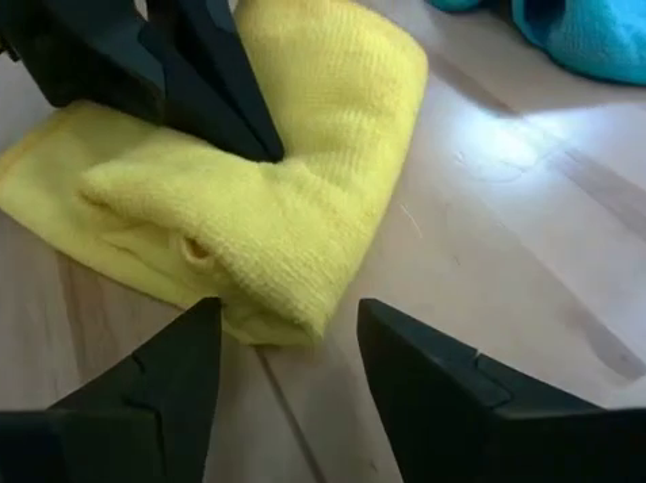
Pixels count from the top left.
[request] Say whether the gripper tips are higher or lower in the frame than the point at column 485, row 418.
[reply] higher
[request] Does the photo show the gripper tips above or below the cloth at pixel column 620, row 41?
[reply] below
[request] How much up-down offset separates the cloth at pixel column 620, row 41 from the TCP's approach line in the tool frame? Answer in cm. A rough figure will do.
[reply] 7 up
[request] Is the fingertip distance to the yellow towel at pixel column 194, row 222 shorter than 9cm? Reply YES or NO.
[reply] YES
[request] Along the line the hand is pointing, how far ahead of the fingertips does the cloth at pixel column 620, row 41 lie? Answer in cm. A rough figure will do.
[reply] 9
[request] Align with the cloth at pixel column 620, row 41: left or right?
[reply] right
